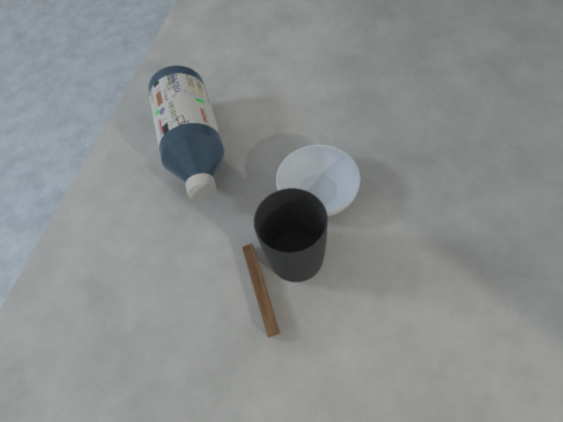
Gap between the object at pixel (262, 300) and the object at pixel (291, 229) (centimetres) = 1.0
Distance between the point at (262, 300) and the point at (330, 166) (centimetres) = 16.8
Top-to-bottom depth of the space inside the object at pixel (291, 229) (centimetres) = 7.8
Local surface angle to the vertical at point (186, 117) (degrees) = 78
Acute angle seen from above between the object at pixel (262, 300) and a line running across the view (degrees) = 72
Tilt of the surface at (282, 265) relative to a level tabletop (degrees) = 88
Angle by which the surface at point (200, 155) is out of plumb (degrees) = 48
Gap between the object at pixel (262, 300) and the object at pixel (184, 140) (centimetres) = 6.5
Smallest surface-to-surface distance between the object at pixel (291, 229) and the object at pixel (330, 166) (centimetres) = 0.7
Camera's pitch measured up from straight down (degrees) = 30
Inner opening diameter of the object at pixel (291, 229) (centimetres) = 5.9
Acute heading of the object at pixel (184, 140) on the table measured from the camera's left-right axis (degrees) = 72
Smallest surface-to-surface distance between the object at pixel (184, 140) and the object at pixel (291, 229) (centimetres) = 7.3
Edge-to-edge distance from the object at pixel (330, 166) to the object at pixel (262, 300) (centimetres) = 5.3
